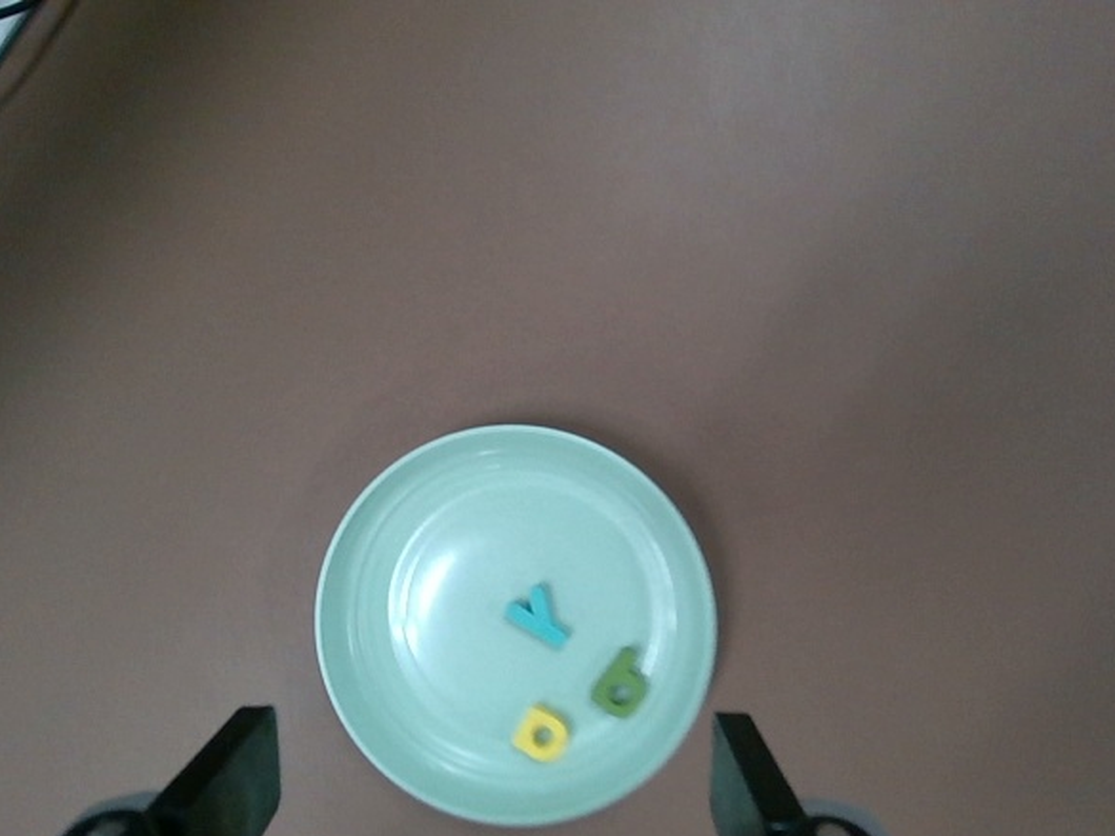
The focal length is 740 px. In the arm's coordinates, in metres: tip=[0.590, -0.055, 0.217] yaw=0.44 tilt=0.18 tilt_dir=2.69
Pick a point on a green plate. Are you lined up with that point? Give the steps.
Green plate: at (496, 513)
Going straight down, the gripper lands at: (571, 585)
Offset right in the image ≈ -0.038 m
Offset up in the image ≈ 0.037 m
Image right, in the arm's axes = (cos(yaw), sin(yaw)) = (cos(0.44), sin(0.44)) = (0.905, 0.426)
Image up, in the arm's axes = (-sin(yaw), cos(yaw)) = (-0.426, 0.905)
Move = offset right × image right + offset up × image up = -0.038 × (0.905, 0.426) + 0.037 × (-0.426, 0.905) = (-0.050, 0.017) m
Goal = tip + move = (0.590, -0.055) + (-0.050, 0.017) = (0.540, -0.038) m
Length of the move = √((-0.050)² + 0.017²) = 0.053 m
Lined up (within 0.02 m)? 0.053 ≥ 0.02, so no
